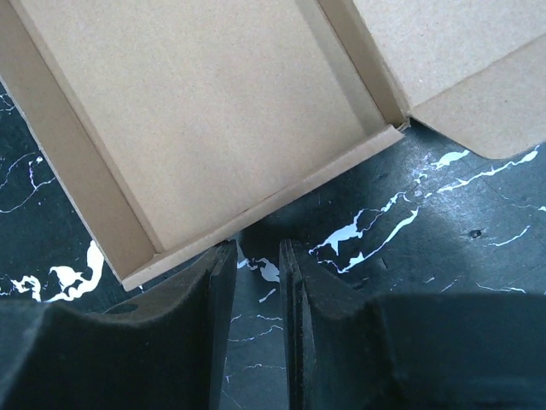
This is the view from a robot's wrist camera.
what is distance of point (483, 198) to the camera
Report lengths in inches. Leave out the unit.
5.2

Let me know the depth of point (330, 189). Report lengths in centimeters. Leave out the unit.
14.7

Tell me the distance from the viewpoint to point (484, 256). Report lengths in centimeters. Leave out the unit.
13.5

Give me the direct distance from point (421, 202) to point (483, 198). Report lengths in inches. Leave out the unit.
0.9

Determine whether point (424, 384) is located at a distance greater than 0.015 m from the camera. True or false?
true

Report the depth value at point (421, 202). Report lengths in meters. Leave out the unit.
0.138

